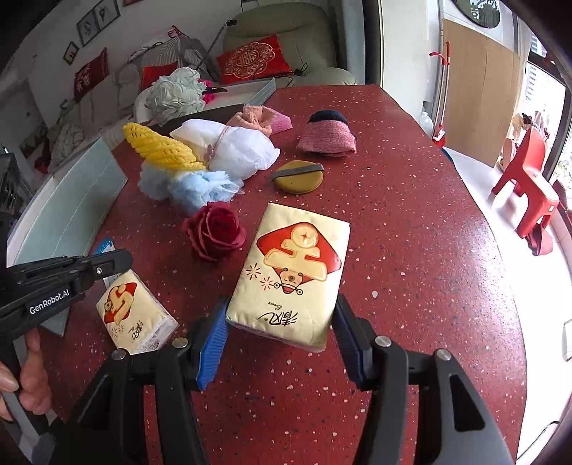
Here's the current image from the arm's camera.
Along the camera's viewing axis, pixel (x=287, y=323) is 10 cm out.
Between the smaller tissue pack seen at (x=136, y=315) and the red table seen at (x=410, y=222), the one lying at greater depth is the red table.
Checking the large cream tissue pack seen at (x=289, y=265) against pixel (x=198, y=365), the farther from the camera turns out to be the large cream tissue pack seen at (x=289, y=265).
The camera is separated from pixel (x=433, y=280) by 14 cm.
